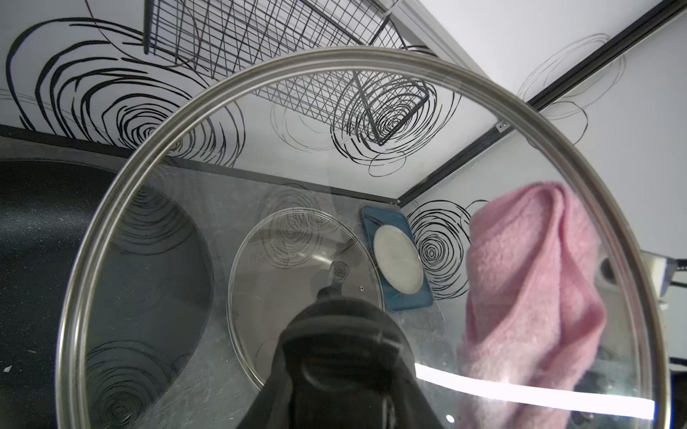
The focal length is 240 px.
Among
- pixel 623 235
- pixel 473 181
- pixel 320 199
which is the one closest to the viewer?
pixel 623 235

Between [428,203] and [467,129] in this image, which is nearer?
[467,129]

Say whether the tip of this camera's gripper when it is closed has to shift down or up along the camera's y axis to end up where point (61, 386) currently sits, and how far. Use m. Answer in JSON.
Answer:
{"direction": "down", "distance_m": 0.027}

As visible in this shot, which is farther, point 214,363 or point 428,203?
point 428,203

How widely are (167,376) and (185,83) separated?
1.319 ft

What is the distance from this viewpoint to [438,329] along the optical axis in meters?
0.718

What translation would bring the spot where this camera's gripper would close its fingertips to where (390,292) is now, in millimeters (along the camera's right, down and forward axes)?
(136, 143, 561)

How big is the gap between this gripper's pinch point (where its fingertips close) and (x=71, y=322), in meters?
0.143

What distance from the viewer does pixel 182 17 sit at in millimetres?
326

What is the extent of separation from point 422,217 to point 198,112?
0.845 m

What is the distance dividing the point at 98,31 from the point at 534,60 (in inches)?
30.60

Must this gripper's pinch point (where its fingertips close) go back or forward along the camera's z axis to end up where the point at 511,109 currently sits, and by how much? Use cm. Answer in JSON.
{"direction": "forward", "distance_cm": 3.1}

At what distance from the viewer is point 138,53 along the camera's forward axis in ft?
1.137

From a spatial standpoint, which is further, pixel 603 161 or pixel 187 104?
pixel 603 161

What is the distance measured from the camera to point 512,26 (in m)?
0.442

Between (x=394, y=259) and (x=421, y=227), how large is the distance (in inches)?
9.13

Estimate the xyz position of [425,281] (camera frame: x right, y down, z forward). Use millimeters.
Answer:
(270, 192, 770)

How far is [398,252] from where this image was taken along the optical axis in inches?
29.36

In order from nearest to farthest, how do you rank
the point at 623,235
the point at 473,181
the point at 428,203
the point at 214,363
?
1. the point at 623,235
2. the point at 214,363
3. the point at 473,181
4. the point at 428,203

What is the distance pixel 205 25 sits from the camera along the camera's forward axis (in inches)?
13.33

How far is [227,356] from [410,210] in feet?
2.457

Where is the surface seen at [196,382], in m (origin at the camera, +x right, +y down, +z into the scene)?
(-0.208, 0.222, 0.344)

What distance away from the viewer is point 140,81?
0.375 m

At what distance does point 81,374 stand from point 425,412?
0.170m

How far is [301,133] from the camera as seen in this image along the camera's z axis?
54.4 cm

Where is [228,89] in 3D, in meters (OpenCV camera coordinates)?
(-0.064, -0.068, 0.136)

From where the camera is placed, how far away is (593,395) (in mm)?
156
